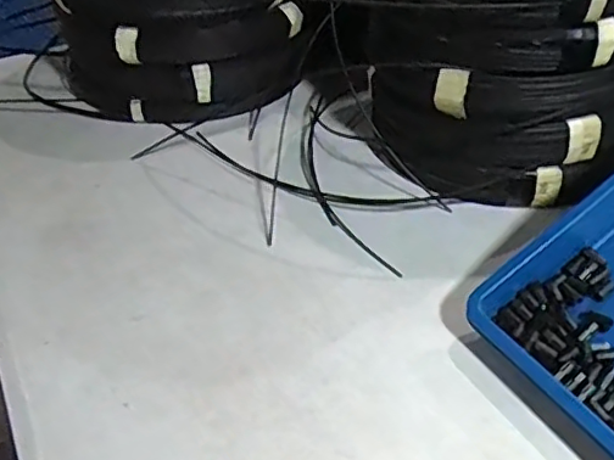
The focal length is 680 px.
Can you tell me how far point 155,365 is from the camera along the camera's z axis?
48.2 centimetres

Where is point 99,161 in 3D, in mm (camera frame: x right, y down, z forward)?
(-210, -70, 688)

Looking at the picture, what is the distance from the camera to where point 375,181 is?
2.190 feet

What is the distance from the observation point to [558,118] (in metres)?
0.556

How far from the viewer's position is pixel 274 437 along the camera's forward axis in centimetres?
43.6

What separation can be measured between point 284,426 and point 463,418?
0.380ft

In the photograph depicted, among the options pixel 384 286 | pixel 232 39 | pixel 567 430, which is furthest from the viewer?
pixel 232 39

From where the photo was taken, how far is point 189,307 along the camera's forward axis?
528 millimetres

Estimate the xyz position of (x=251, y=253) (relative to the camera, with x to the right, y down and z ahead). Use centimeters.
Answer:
(-4.6, 2.0, 57.2)

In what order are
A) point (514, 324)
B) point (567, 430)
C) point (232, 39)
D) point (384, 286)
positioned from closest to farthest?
point (567, 430) < point (514, 324) < point (384, 286) < point (232, 39)

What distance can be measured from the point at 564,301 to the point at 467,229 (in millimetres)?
131

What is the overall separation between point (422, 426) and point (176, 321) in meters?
0.196

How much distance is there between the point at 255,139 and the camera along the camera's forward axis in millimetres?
715

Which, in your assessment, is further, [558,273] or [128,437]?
[558,273]

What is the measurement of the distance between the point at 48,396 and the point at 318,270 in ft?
0.729

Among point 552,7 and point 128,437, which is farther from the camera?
point 552,7

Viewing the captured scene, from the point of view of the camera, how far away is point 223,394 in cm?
45.8

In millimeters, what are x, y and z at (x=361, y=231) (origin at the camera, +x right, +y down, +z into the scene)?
(47, 1, 595)

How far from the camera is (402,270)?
1.829ft

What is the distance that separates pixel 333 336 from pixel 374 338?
0.099 ft

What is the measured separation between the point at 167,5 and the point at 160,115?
122 millimetres

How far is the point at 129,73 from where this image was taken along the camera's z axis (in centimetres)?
70.3
